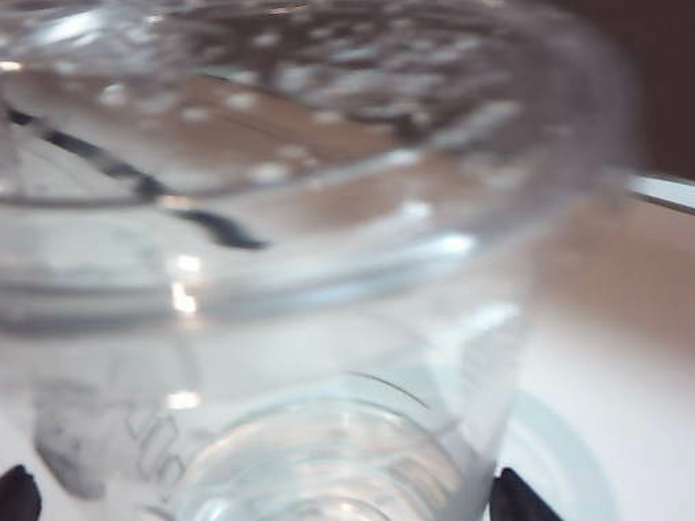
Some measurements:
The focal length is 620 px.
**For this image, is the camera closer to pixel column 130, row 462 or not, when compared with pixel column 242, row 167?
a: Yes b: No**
a

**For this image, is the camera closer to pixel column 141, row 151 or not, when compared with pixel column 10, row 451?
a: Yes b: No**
b

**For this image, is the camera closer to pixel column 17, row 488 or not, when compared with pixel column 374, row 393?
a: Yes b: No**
a

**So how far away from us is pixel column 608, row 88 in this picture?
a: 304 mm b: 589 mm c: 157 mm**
a

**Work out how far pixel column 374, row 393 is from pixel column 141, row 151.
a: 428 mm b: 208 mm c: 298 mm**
b

